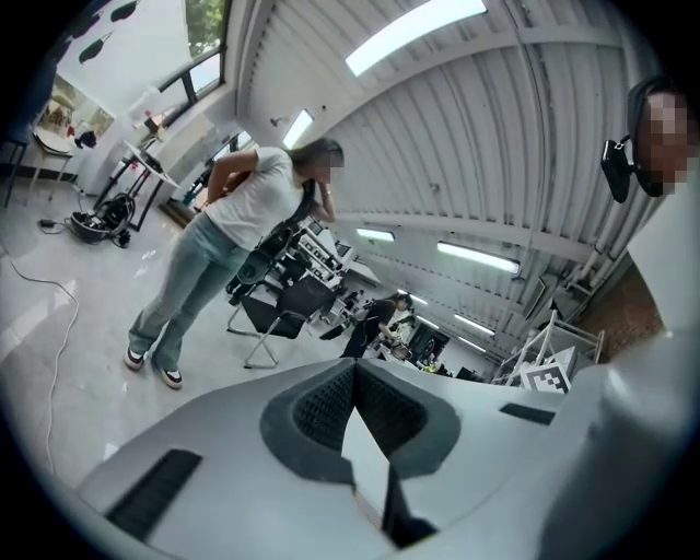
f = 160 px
Is the point at (220, 318) nearer the camera than the point at (333, 277) is? Format: JSON
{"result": true}
Report the depth value at the point at (423, 234). Give it in metres. Roughly is fine. Format: JSON
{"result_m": 3.1}
Which has the larger distance to the camera, the point at (445, 176) or the point at (406, 187)? Format: JSON
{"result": "point at (406, 187)"}
Can you tell if the point at (362, 165) is more than 5m away from the camera? Format: JSON
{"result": false}
Range to the point at (422, 272)? Give it in metres. Roughly is fine. Format: JSON
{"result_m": 4.5}
